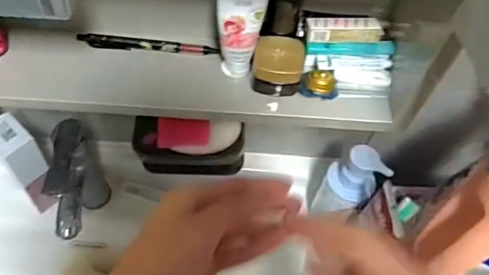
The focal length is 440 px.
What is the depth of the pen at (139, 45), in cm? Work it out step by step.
Edge pixels: (77, 38), (219, 53)
Physical span parallel to the image plane ≈ 14.2 cm
Apparent span = sqrt((219 - 77)^2 + (53 - 38)^2) = 143 px
Depth = focal length * physical span / apparent span = 440 * 14.2 / 143 = 43.7 cm
